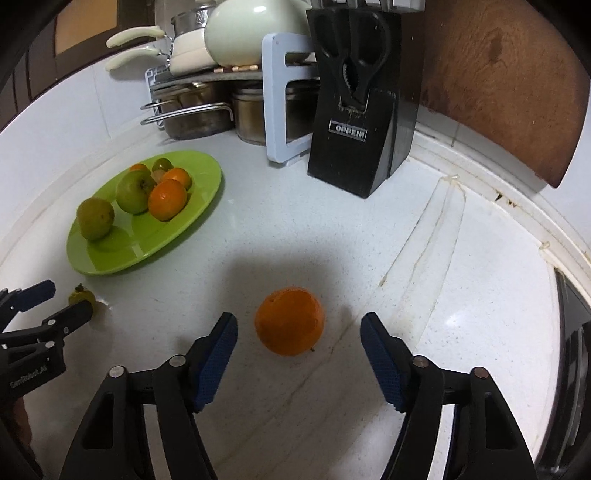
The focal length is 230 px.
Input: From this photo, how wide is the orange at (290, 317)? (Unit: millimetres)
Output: Something like 39 mm.
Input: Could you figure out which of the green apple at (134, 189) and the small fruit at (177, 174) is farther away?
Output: The small fruit, by depth.
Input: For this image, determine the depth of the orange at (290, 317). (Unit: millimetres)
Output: 114 mm, roughly.
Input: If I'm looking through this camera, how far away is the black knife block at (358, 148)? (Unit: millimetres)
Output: Its depth is about 204 mm.
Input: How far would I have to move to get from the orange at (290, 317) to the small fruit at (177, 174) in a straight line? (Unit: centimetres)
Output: Just about 20.3 cm.
